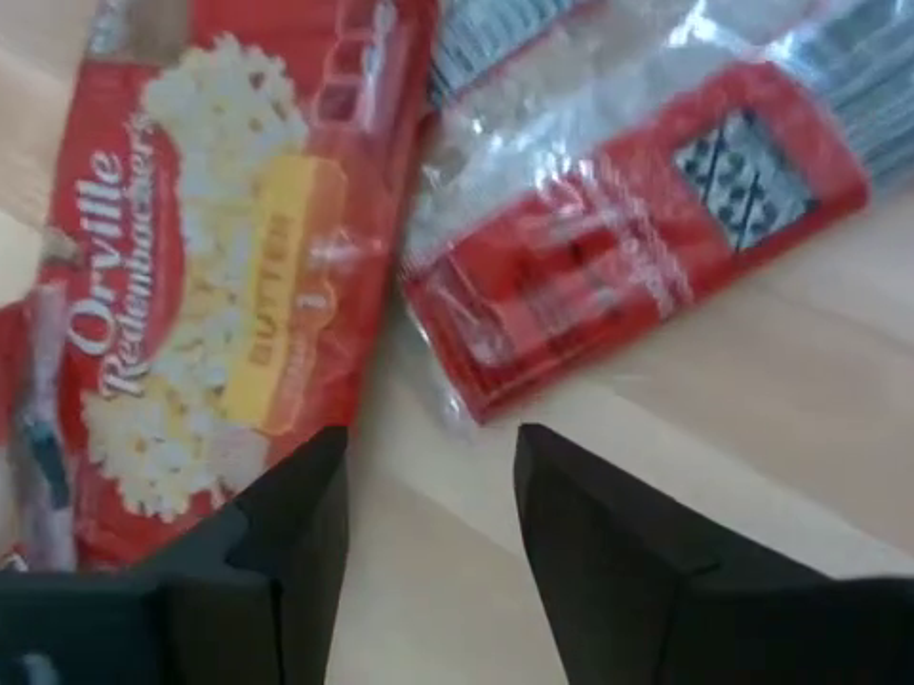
What's the planar correction from the current tool axis to the popcorn bag @ (237, 162)?
A) 4 cm to the right; 5 cm down
B) 4 cm to the right; 5 cm up
C) 4 cm to the left; 5 cm up
D) 4 cm to the left; 5 cm down
Answer: C) 4 cm to the left; 5 cm up
Would moving the gripper 4 cm in its pointing direction leave it still before the popcorn bag @ (237, 162)?
A) Yes
B) No
Answer: A) Yes
